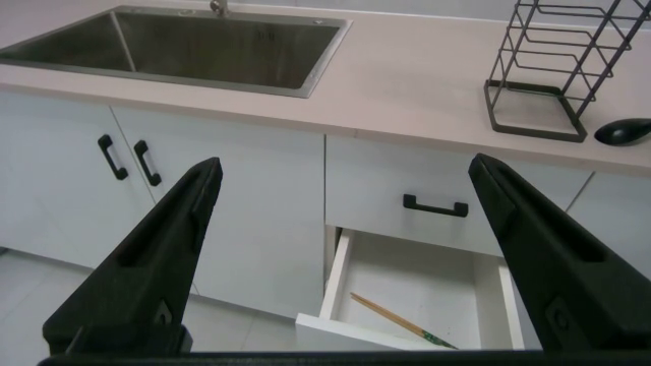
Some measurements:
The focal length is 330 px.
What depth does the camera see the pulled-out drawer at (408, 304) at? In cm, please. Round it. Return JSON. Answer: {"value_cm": 72}
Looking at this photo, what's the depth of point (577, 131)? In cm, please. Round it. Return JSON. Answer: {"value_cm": 47}
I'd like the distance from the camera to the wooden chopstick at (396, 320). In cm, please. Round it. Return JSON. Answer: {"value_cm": 69}
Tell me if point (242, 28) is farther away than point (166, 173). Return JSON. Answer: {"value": true}
